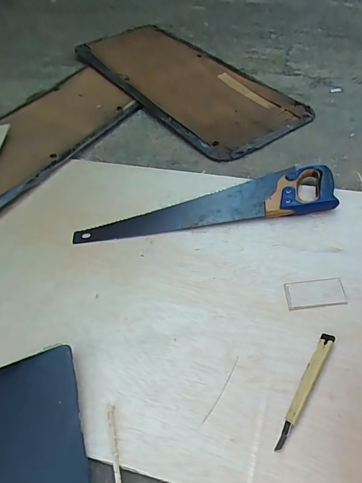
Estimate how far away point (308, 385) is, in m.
0.455
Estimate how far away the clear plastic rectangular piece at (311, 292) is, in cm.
54.8
